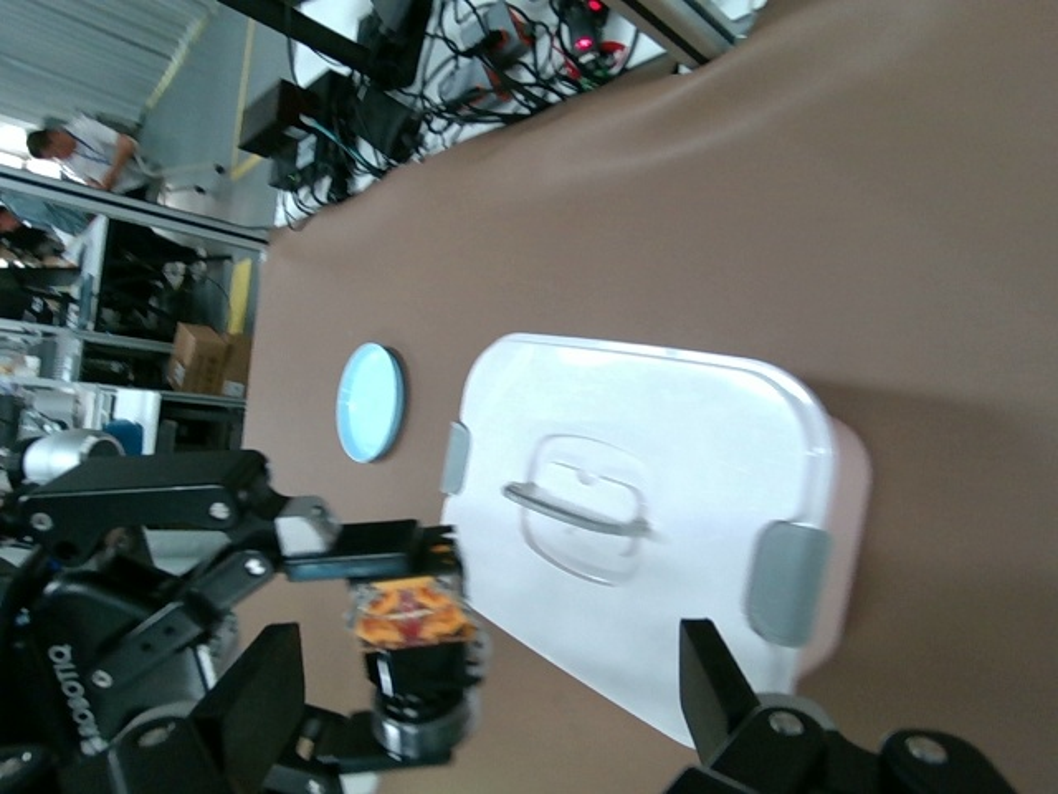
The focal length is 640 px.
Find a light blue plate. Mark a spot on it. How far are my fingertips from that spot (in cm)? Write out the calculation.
Where the fingertips would meet: at (490, 632), depth: about 16.4 cm
Light blue plate: at (369, 412), depth: about 101.3 cm
Forward = object depth - fingertip depth = 101.3 - 16.4 = 84.9 cm
Right of the fingertips: about -24.8 cm
Down from the fingertips: about -3.9 cm
Total distance = sqrt(forward^2 + right^2 + down^2) = sqrt(84.9^2 + (-24.8)^2 + (-3.9)^2) = 88.5 cm
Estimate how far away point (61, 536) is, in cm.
24.9
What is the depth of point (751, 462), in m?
0.371
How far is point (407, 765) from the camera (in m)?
0.276
